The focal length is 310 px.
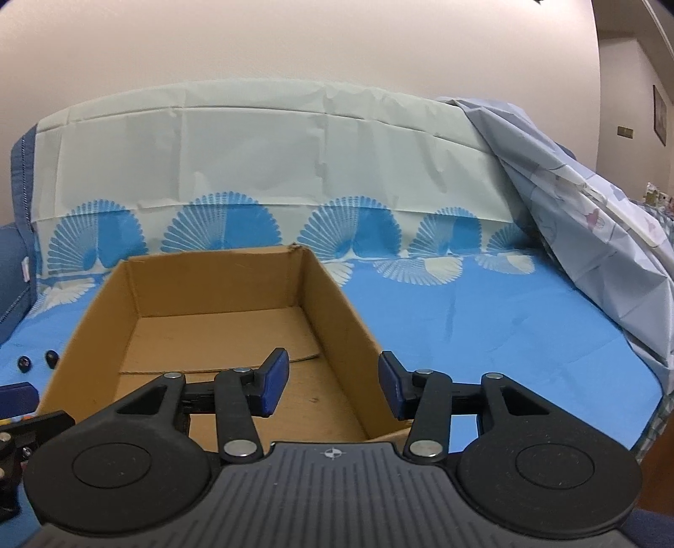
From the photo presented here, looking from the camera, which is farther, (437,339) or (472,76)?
(472,76)

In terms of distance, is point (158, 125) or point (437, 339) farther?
point (158, 125)

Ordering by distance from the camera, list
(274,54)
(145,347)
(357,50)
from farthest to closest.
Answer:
(357,50)
(274,54)
(145,347)

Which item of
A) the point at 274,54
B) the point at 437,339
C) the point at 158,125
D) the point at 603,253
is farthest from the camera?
the point at 274,54

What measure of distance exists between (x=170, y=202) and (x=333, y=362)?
0.485 metres

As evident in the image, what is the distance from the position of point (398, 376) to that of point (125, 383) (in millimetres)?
355

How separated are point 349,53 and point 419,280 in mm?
673

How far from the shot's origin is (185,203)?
0.594 m

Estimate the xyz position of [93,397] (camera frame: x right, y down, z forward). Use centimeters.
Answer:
(-24.3, 11.7, 23.5)

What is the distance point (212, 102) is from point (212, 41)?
26.4 cm

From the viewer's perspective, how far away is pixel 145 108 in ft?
1.697

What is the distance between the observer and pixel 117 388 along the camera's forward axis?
0.300m

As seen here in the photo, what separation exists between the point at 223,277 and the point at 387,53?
0.822 m

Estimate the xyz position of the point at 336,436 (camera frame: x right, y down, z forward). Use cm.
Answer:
(0.3, 15.1, 28.3)

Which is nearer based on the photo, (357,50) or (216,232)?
(216,232)

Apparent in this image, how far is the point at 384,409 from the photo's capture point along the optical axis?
24.7 centimetres

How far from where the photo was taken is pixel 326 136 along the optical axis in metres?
0.666

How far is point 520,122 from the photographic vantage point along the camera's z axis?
0.803 meters

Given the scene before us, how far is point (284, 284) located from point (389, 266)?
0.324 m

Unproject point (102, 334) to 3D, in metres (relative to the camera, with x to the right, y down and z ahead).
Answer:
(-0.267, 0.060, 0.290)

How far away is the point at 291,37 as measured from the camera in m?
0.669

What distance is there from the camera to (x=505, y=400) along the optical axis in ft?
0.264

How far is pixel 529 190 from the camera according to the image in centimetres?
79.5
